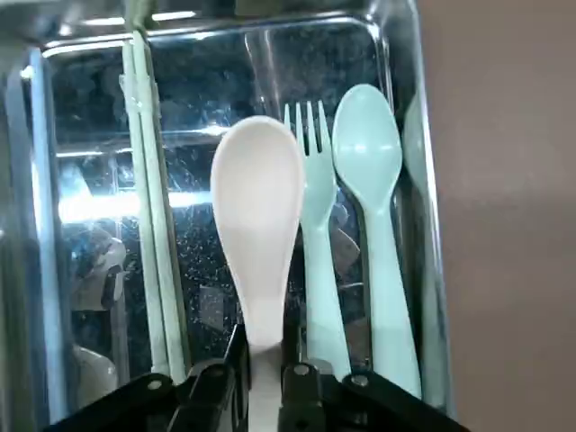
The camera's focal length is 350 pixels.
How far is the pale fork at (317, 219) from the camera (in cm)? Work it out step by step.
Real span ≈ 12.6 cm
Edge pixels: (308, 102), (328, 362)
Span in pixels = √((328 - 308)² + (362 - 102)²) = 261 px
Depth = focal length × real span / span in pixels = 350 × 12.6 / 261 = 16.9 cm
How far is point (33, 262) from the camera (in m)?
0.18
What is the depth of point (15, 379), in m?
0.17
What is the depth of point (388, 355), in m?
0.17
